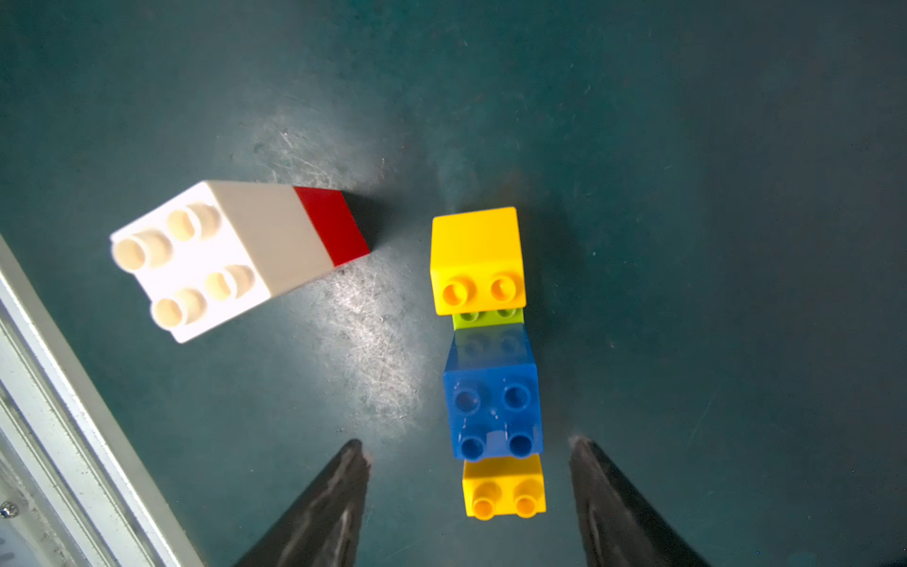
Under 4.8 cm from my fingertips to the red-and-white handle located at (245, 244)? Answer yes or no. -> No
